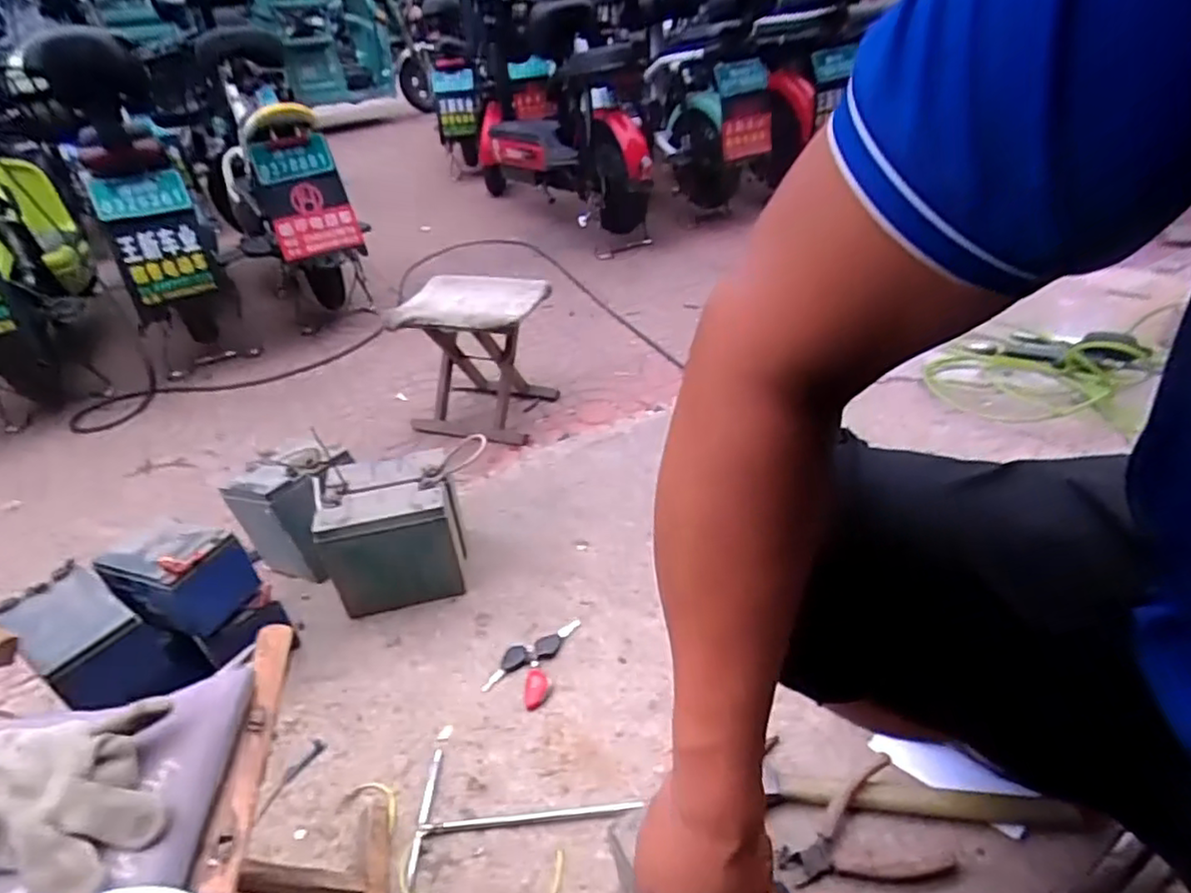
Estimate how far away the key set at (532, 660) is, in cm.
88.2
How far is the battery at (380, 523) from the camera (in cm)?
98.1
